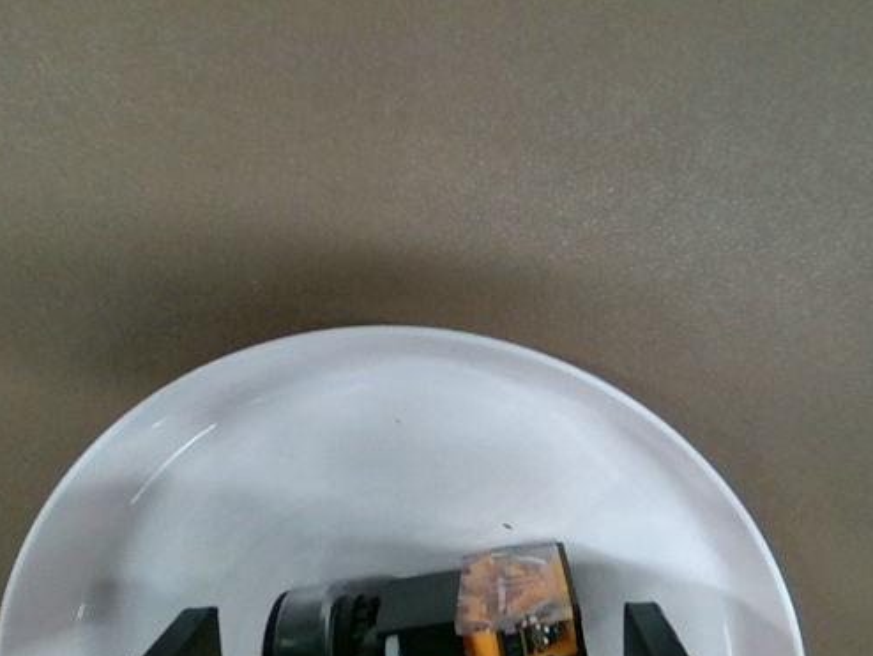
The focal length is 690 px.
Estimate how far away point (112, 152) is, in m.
0.158
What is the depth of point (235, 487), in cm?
16.2
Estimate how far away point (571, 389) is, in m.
0.148
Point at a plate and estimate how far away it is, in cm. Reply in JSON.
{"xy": [347, 453], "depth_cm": 16.1}
